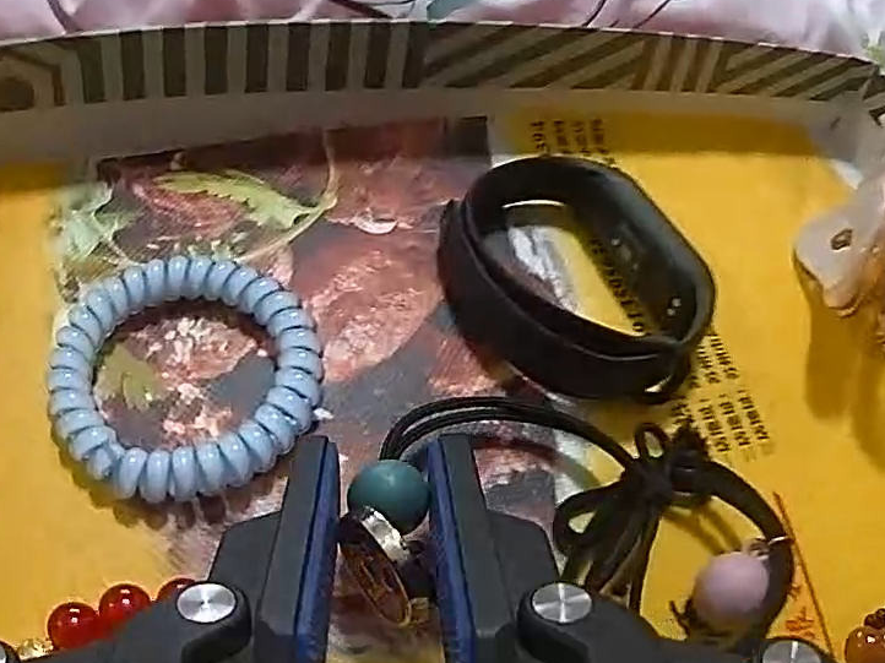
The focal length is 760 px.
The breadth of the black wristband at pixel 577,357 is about 61 millimetres.
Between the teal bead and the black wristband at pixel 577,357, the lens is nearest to the teal bead.
